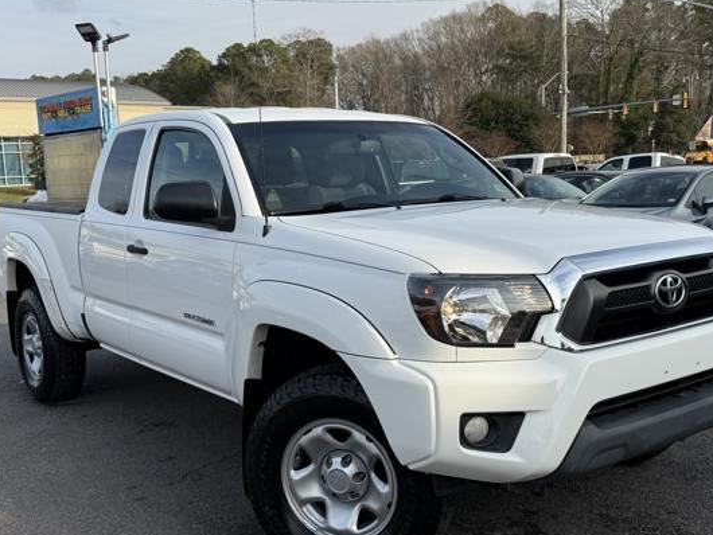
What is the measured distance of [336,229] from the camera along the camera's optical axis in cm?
340

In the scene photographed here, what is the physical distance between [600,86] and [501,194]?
74.1 metres

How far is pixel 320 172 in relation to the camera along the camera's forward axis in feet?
13.5

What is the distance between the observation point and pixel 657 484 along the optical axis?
4.04 m

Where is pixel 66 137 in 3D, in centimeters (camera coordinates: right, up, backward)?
(-539, 241, -1543)

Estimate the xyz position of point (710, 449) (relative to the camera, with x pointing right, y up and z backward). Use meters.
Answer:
(1.98, -1.02, -4.47)

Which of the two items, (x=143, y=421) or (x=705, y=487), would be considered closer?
(x=705, y=487)

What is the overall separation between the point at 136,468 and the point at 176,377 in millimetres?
712

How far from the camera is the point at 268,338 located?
3545mm

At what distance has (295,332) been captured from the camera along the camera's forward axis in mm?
3426

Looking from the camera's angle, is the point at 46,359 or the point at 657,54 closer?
the point at 46,359

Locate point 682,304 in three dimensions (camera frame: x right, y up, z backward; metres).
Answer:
(1.28, -0.14, -3.15)

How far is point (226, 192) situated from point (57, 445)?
2.27 meters

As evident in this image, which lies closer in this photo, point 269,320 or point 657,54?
point 269,320

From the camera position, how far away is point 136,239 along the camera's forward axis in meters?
4.51

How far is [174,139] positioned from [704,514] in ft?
10.8

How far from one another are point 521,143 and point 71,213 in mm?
50402

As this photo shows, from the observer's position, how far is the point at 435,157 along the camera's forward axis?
4621mm

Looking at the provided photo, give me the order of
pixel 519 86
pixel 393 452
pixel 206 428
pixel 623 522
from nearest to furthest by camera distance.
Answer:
pixel 393 452 → pixel 623 522 → pixel 206 428 → pixel 519 86

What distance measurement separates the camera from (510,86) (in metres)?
70.0

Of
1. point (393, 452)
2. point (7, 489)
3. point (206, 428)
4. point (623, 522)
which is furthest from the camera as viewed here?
point (206, 428)

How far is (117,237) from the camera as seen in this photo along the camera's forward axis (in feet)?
15.6

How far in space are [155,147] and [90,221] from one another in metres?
0.77
